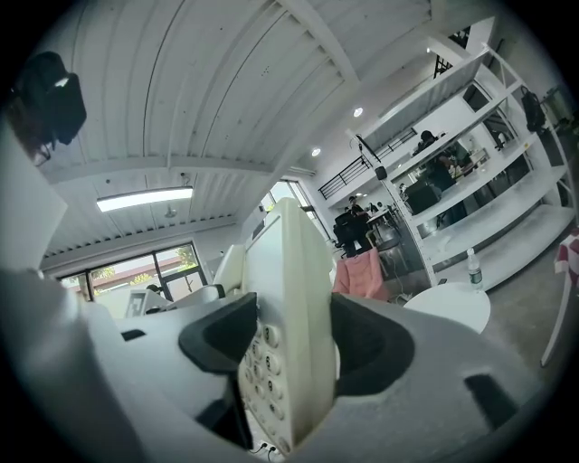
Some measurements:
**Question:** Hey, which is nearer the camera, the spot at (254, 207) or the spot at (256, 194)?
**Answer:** Going with the spot at (256, 194).

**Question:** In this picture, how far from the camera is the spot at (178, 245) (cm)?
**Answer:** The spot at (178, 245) sits about 274 centimetres away.

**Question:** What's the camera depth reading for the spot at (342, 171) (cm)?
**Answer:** About 692 centimetres from the camera.

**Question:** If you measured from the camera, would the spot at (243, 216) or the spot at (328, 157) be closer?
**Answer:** It's the spot at (243, 216).

